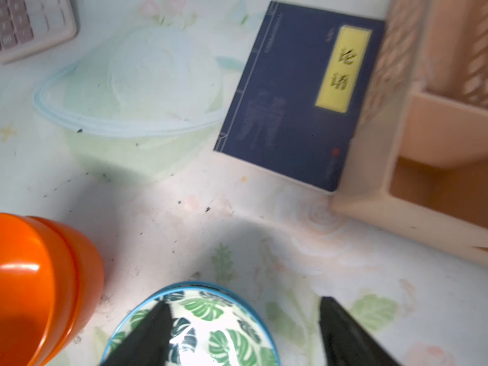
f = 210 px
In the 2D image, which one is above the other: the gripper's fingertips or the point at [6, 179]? the point at [6, 179]
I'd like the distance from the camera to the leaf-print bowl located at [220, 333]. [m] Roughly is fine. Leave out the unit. 0.19
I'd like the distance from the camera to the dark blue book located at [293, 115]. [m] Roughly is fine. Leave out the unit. 0.22
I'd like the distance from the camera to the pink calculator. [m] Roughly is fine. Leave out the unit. 0.26
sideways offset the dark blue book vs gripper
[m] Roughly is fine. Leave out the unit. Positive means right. 0.06
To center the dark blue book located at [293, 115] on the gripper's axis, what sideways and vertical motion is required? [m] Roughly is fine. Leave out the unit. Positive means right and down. (0.06, -0.06)
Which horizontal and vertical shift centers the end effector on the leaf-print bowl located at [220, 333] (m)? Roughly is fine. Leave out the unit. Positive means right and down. (-0.02, 0.10)
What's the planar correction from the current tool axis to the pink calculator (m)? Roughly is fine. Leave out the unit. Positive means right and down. (-0.28, -0.14)
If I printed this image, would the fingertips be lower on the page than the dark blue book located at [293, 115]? yes
